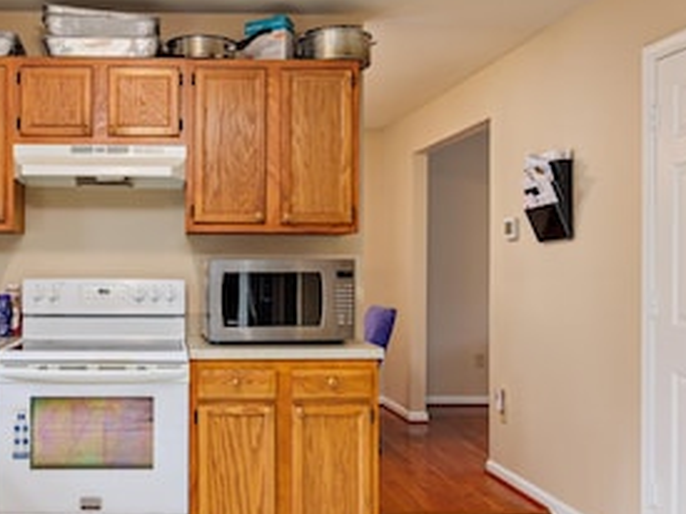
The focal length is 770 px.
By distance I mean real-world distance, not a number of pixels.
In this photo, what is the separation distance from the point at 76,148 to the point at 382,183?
4.20 metres

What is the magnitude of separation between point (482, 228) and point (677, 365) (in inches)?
181

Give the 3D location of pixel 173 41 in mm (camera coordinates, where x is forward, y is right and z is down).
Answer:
(3414, -760, -952)

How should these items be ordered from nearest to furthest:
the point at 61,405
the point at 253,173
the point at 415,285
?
the point at 61,405 < the point at 253,173 < the point at 415,285

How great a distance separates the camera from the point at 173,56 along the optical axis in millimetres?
3401

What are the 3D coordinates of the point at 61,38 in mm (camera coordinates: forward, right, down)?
(3217, -1209, -939)

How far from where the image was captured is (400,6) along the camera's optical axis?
3793 millimetres

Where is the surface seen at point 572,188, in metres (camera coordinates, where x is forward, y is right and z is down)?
(3.96, 1.03, -0.31)

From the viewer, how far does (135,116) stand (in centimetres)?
325

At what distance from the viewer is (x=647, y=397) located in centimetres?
335

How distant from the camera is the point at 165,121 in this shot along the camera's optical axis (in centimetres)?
328

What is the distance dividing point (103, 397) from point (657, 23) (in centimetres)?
261

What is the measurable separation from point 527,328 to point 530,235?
495 mm

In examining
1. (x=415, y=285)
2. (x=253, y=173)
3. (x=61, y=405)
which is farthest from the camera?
(x=415, y=285)

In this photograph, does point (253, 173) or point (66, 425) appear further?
point (253, 173)

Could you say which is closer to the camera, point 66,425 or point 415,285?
point 66,425

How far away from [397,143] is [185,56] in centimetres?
350

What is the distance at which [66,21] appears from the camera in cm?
322

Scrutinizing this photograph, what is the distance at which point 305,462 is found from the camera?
3109mm

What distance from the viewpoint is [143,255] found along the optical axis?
3.56m

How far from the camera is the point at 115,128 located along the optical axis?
10.6 ft

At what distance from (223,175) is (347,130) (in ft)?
1.86
